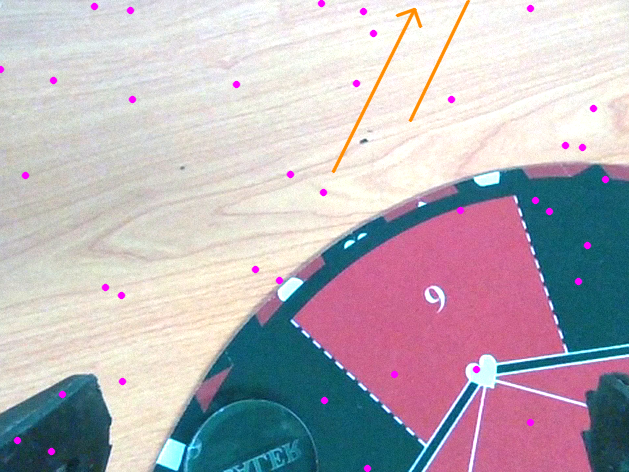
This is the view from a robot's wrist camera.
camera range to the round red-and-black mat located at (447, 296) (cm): 26.6
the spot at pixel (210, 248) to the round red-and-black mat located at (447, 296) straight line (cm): 12.8
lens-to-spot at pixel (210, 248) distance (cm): 27.6
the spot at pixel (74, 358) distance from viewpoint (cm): 25.9
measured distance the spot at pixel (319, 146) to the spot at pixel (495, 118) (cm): 10.8
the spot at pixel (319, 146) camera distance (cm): 29.6
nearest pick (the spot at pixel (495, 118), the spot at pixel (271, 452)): spot at pixel (271, 452)
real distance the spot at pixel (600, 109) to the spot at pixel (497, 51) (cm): 7.3
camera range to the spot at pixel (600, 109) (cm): 30.4
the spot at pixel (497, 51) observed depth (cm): 31.7
